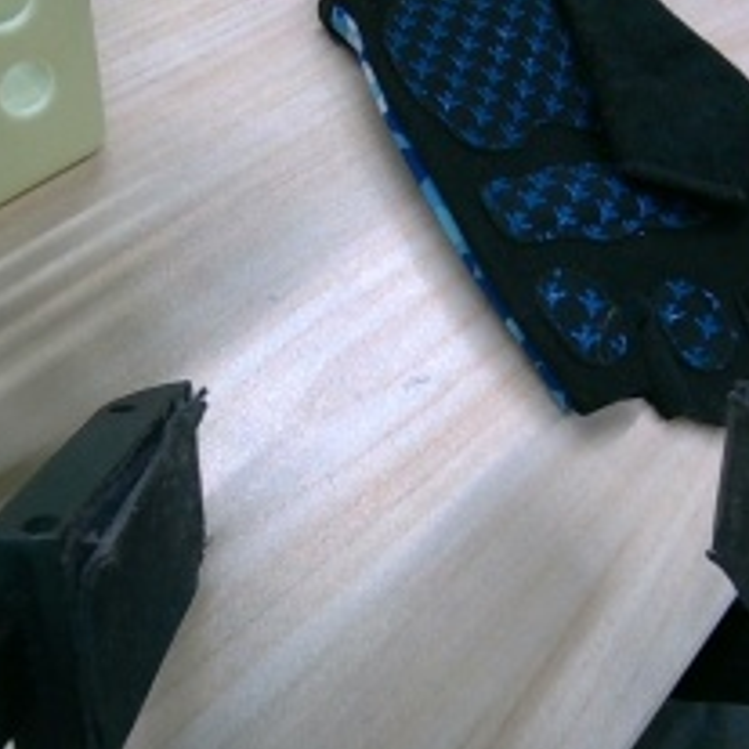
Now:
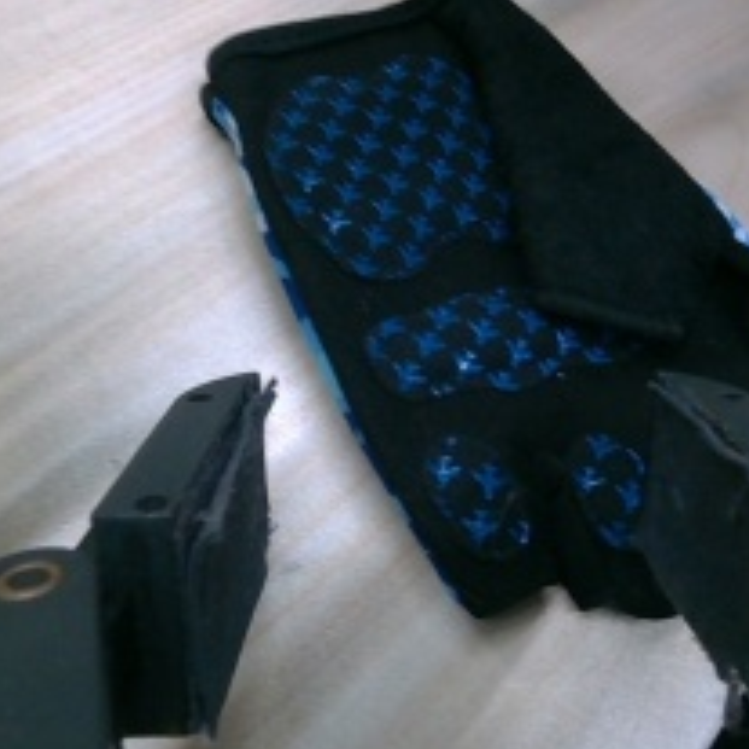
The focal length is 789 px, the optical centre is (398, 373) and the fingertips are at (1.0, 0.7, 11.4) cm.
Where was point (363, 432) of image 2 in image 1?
[481, 267]
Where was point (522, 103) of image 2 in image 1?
[599, 11]
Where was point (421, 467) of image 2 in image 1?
[533, 291]
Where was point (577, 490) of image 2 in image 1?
[661, 322]
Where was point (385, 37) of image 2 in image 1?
out of view
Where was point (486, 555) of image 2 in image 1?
[592, 360]
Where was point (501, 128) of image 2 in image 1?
[580, 33]
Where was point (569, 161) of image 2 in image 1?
[642, 58]
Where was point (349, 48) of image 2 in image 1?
out of view
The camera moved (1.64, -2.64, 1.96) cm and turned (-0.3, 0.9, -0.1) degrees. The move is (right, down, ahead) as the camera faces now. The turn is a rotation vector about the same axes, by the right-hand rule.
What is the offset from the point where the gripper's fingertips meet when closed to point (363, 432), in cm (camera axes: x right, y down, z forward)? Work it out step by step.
In image 1: (481, 267)
Lens distortion: small
With the camera's turn undone = (481, 267) rotated by (0.3, -0.9, 0.1) degrees = (469, 263)
Disparity in y = 263 − 432 = -169 px
Pixels from centre = 263 − 373 = -110 px
Depth = (focal length × move down − pixels from centre × move ahead) ÷ disparity = (789 × (-2.64) − (-110) × 1.96) ÷ (-169) = (-2082.96 − (-215.6)) ÷ (-169) = -1867.36 ÷ (-169) = 11.0 cm
Right of the camera = (x − centre x) × depth ÷ focal length = (363 − 398) × 11.0 ÷ 789 = -0.5 cm
Down from the camera = (y − centre y) × depth ÷ focal length = (432 − 373) × 11.0 ÷ 789 = 0.8 cm
Offset = (right, down, depth) − fingertips = (-0.5, 0.8, 11.0) − (1.0, 0.7, 11.4) = (-1.5, 0.1, -0.4) cm
Would closing now pinch that exact spot? yes
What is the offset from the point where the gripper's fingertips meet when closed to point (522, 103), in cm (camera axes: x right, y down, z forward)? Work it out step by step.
In image 1: (599, 11)
Lens distortion: small
With the camera's turn undone = (599, 11) rotated by (0.3, -0.9, 0.1) degrees = (587, 8)
Disparity in y = 8 − 103 = -95 px
Pixels from centre = 8 − 373 = -365 px
Depth = (focal length × move down − pixels from centre × move ahead) ÷ disparity = (789 × (-2.64) − (-365) × 1.96) ÷ (-95) = (-2082.96 − (-715.4)) ÷ (-95) = -1367.56 ÷ (-95) = 14.4 cm
Right of the camera = (x − centre x) × depth ÷ focal length = (522 − 398) × 14.4 ÷ 789 = 2.3 cm
Down from the camera = (y − centre y) × depth ÷ focal length = (103 − 373) × 14.4 ÷ 789 = -4.9 cm
Offset = (right, down, depth) − fingertips = (2.3, -4.9, 14.4) − (1.0, 0.7, 11.4) = (1.3, -5.6, 3.0) cm
Would closing now pinch that exact spot? no
